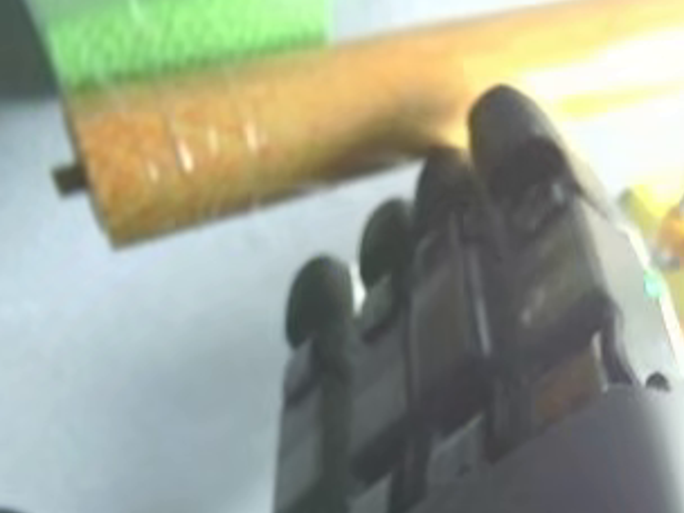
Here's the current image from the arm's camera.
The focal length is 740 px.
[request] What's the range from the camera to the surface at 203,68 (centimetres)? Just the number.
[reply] 13.1
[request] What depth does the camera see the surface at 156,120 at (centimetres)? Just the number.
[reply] 12.4
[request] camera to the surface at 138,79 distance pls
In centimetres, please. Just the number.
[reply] 12.8
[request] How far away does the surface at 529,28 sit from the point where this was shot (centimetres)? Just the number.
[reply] 14.5
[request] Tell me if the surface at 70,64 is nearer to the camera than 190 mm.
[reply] Yes
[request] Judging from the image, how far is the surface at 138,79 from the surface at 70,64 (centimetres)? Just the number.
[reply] 1.0
